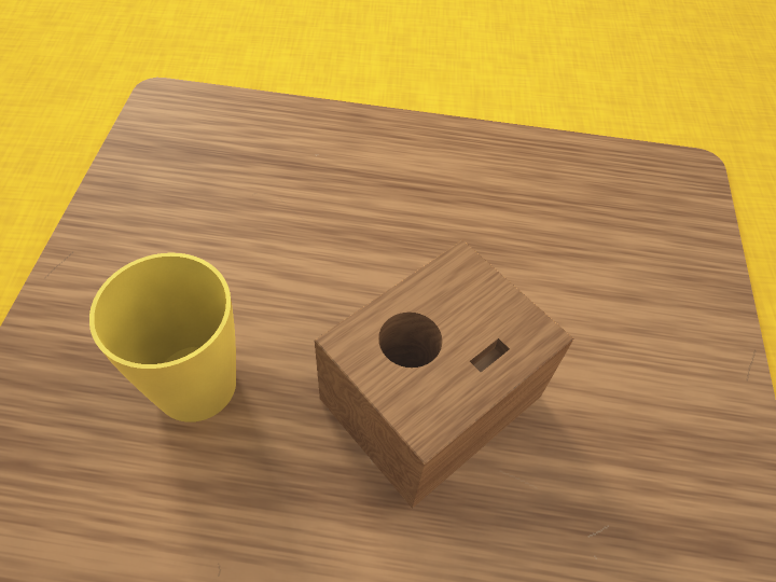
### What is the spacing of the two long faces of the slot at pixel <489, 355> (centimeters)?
0.7 cm.

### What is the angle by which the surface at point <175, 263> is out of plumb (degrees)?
3 degrees.

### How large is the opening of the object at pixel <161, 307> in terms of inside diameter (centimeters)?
5.1 cm.

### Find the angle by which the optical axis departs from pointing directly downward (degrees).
34 degrees.

